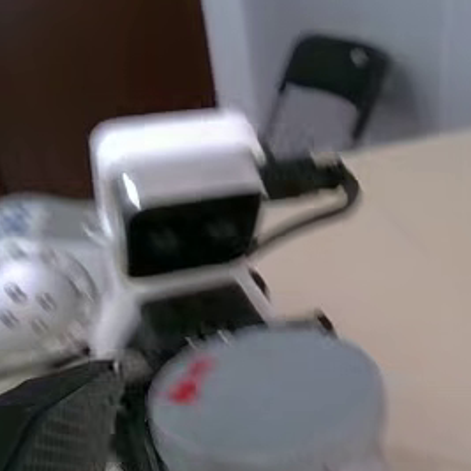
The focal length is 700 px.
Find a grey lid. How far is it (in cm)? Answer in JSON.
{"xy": [265, 404], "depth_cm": 15.5}
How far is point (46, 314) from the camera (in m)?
0.29
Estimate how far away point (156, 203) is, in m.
0.20
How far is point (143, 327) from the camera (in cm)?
23.5
